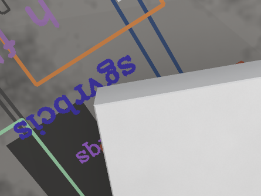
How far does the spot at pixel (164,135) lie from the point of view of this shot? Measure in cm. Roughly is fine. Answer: Its depth is about 18 centimeters.
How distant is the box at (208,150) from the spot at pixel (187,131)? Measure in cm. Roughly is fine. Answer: roughly 2 centimeters
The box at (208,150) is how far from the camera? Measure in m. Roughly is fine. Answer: Around 0.18 meters.
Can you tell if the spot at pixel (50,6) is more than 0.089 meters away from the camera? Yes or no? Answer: yes
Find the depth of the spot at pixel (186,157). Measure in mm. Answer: Roughly 181 millimeters from the viewpoint.
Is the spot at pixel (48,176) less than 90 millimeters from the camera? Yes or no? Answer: no
